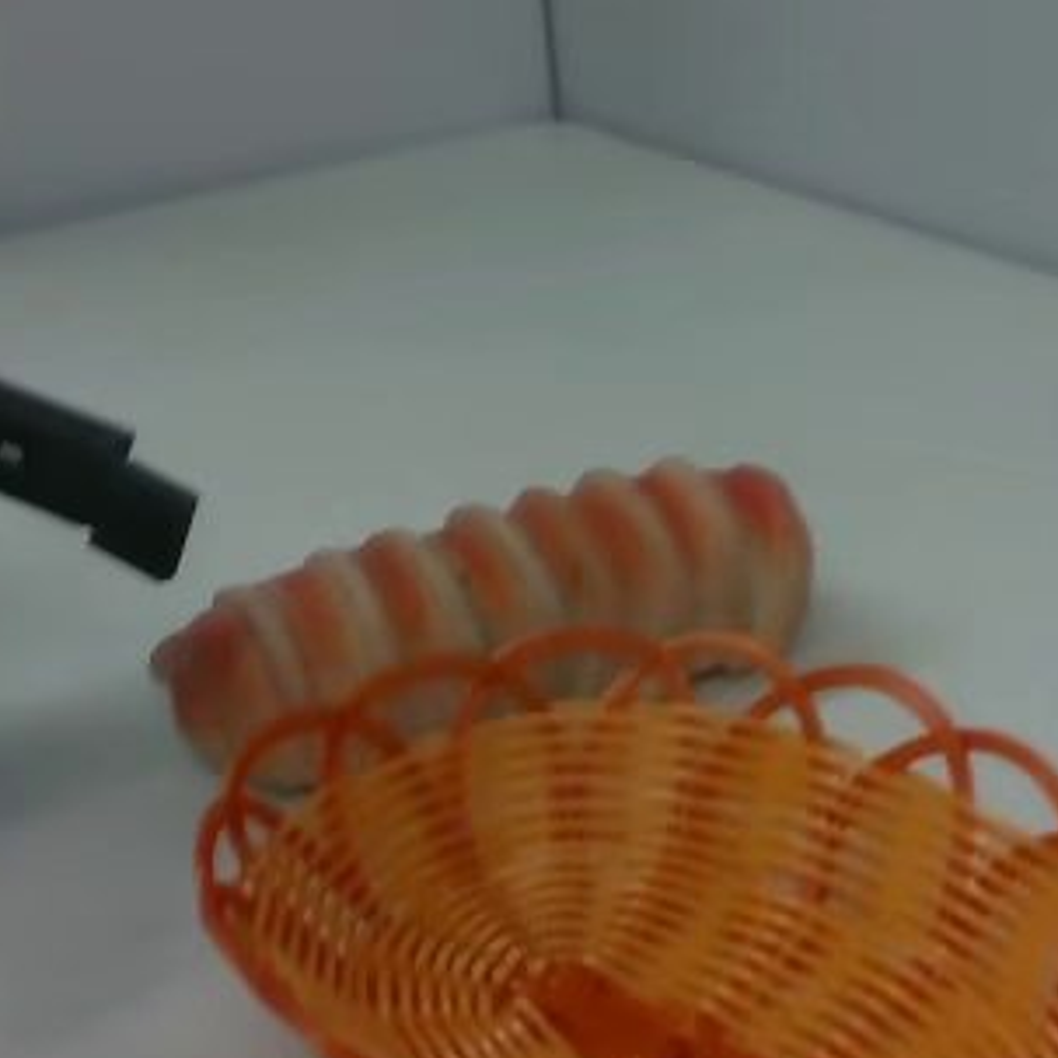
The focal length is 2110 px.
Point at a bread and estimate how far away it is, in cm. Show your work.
Position in the image: (490, 591)
Endpoints: (152, 672), (812, 539)
Span in pixels = sqrt((812 - 152)**2 + (672 - 539)**2) = 673 px
Actual span ~ 14.4 cm
Depth = focal length * actual span / span in pixels = 2110 * 14.4 / 673 = 45.1 cm
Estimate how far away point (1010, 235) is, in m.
0.714
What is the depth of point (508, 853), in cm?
37.8
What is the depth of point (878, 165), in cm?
76.7
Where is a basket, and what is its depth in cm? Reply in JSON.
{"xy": [1031, 937], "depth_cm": 33.1}
